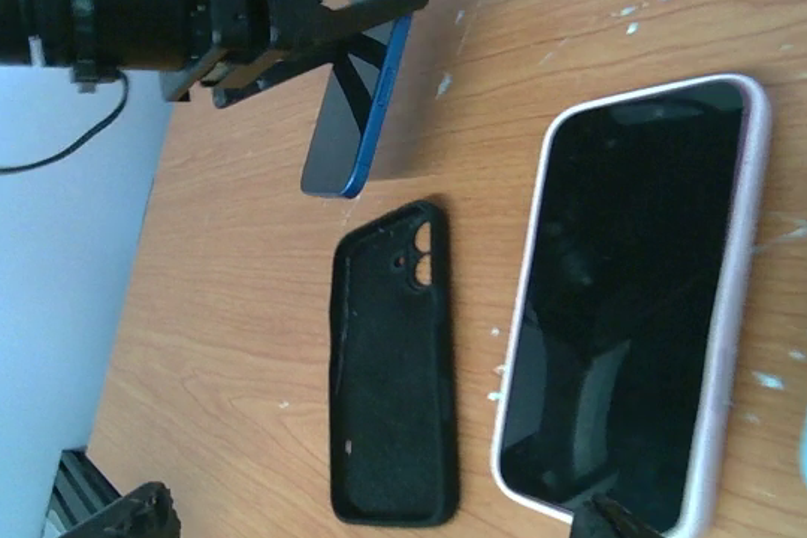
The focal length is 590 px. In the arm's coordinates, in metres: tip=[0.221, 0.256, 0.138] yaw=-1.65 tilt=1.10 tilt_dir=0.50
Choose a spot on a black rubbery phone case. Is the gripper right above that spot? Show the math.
Black rubbery phone case: at (393, 458)
Spot straight below the gripper: (679, 518)
Gap right in the picture ≈ -0.125 m
Gap up in the picture ≈ 0.030 m
Picture right, in the arm's axes = (cos(yaw), sin(yaw)) = (cos(-1.65), sin(-1.65)) = (-0.079, -0.997)
Picture up, in the arm's axes = (-sin(yaw), cos(yaw)) = (0.997, -0.079)
Move = gap right × picture right + gap up × picture up = -0.125 × (-0.079, -0.997) + 0.030 × (0.997, -0.079) = (0.040, 0.122) m
New position = tip + move = (0.221, 0.256) + (0.040, 0.122) = (0.261, 0.378) m
Distance to move = √(0.040² + 0.122²) = 0.128 m
Lined up (within 0.02 m)? 0.128 ≥ 0.02, so no
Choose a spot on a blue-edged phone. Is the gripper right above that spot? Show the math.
Blue-edged phone: at (350, 120)
Spot straight below the gripper: (679, 518)
Gap right in the picture ≈ -0.108 m
Gap up in the picture ≈ 0.189 m
Picture right, in the arm's axes = (cos(yaw), sin(yaw)) = (cos(-1.65), sin(-1.65)) = (-0.079, -0.997)
Picture up, in the arm's axes = (-sin(yaw), cos(yaw)) = (0.997, -0.079)
Move = gap right × picture right + gap up × picture up = -0.108 × (-0.079, -0.997) + 0.189 × (0.997, -0.079) = (0.197, 0.093) m
New position = tip + move = (0.221, 0.256) + (0.197, 0.093) = (0.418, 0.349) m
Distance to move = √(0.197² + 0.093²) = 0.218 m
Lined up (within 0.02 m)? 0.218 ≥ 0.02, so no
